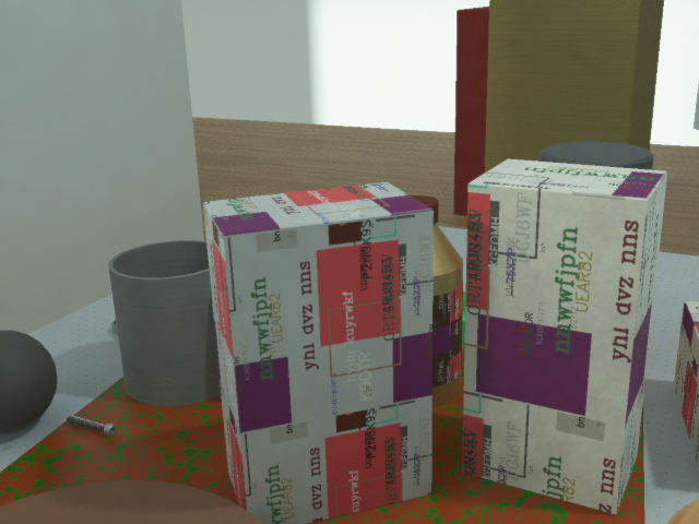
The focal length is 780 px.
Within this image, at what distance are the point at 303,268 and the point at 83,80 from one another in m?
0.616

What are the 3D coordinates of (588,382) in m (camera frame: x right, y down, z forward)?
(0.121, 0.061, 0.399)

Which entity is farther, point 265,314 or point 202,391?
point 202,391

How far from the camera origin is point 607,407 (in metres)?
0.398

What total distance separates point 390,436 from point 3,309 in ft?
1.849

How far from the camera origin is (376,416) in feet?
1.338

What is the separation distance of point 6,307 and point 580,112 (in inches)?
44.69

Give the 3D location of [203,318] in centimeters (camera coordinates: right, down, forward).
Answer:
(-9.8, 3.8, 52.6)

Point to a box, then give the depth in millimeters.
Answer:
[559,325], 397 millimeters

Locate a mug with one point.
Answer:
(166, 322)

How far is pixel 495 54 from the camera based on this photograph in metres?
1.581

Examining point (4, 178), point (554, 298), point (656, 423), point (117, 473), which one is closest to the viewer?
point (554, 298)

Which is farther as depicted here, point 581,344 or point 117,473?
point 117,473

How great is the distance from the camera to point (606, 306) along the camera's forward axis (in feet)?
1.253

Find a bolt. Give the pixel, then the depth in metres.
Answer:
(93,425), 0.508 metres

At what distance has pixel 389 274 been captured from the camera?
385 mm

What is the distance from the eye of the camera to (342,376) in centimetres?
39.4

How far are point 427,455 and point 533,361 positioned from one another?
77 millimetres

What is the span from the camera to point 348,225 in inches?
14.55

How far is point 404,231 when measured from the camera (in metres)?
0.380
